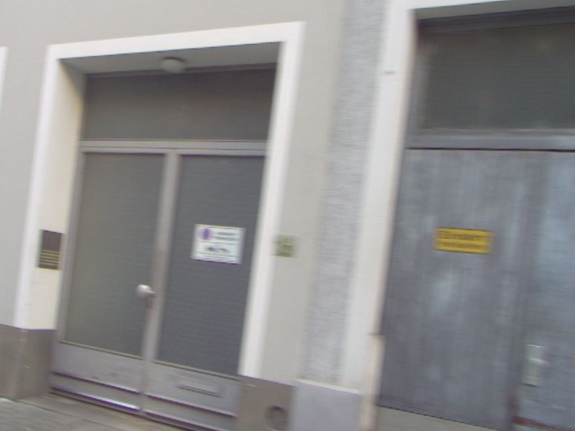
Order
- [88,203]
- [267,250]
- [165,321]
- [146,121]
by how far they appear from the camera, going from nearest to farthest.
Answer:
[267,250] < [165,321] < [146,121] < [88,203]

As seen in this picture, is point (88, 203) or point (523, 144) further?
point (88, 203)

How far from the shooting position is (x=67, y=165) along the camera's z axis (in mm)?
6472

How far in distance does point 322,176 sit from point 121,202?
2.22m

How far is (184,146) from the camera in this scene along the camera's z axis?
240 inches

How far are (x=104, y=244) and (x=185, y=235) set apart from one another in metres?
1.01

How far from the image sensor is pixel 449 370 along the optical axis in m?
4.85

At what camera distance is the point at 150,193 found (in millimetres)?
6234

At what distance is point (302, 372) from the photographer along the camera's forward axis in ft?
16.3

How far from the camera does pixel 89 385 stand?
20.1 ft

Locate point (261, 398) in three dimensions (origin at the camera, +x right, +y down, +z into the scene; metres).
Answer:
(-0.20, 1.33, 5.02)

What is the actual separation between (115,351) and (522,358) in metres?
3.59

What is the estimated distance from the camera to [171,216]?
606 centimetres

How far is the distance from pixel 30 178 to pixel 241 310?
2.42 m

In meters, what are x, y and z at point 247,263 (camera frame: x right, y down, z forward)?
(-0.35, 0.39, 5.73)

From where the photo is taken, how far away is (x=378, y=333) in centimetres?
500

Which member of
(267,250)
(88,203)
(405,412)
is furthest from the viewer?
(88,203)

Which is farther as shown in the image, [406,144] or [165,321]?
[165,321]

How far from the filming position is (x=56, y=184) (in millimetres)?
6320

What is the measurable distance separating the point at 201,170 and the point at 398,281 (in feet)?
6.69

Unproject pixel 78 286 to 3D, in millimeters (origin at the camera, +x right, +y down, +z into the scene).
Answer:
(-2133, 688, 6581)

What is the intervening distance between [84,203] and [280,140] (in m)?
2.48

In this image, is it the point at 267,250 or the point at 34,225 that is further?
the point at 34,225
